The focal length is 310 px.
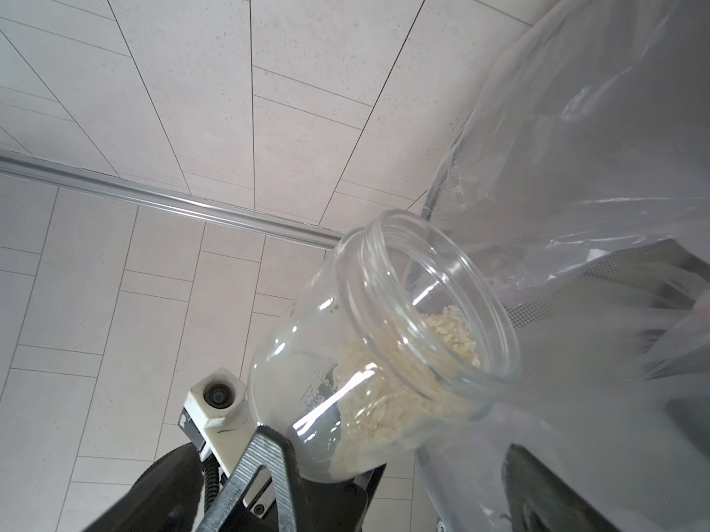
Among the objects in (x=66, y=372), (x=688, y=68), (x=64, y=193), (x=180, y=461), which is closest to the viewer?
(x=180, y=461)

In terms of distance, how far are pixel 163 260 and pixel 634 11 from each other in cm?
67.9

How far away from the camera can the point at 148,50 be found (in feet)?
1.02

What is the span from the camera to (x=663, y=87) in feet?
0.47

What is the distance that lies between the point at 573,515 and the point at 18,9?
1.623ft

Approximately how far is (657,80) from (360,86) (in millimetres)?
238

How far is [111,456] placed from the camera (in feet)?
1.70

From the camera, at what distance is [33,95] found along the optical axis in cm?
38.9

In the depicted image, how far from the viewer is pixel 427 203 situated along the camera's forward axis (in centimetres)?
26.5

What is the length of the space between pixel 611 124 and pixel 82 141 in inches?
25.29

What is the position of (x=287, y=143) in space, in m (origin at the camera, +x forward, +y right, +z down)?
(0.423, -0.092, -0.153)

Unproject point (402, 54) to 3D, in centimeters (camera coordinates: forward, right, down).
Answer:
(28.4, 4.2, -17.4)

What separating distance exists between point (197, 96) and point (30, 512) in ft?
2.22

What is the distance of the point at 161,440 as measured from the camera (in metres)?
0.54

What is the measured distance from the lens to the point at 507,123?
202mm

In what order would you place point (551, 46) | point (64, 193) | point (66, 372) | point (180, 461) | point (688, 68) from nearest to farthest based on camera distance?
point (180, 461) → point (688, 68) → point (551, 46) → point (66, 372) → point (64, 193)

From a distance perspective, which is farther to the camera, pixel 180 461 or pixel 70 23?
pixel 70 23

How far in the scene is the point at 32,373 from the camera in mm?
513

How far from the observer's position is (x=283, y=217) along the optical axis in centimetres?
65.1

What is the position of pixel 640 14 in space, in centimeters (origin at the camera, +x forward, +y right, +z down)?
(13.5, 11.7, -9.6)

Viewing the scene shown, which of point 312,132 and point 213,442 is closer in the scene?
point 213,442

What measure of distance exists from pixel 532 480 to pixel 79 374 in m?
0.72
